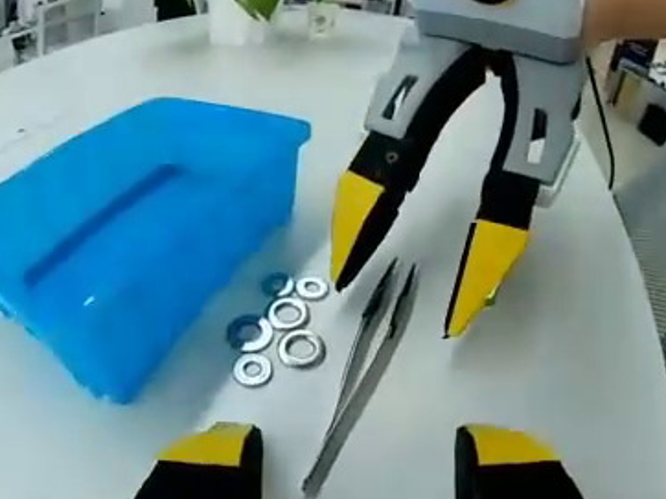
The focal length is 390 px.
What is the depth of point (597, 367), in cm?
16.1
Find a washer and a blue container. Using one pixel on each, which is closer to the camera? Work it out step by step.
Washer: pixel (300, 336), depth: about 15.9 cm
Blue container: pixel (109, 242), depth: about 18.4 cm
Comparison: 15.9 < 18.4
Closer: washer
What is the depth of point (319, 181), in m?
0.261
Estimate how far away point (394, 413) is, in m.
0.137
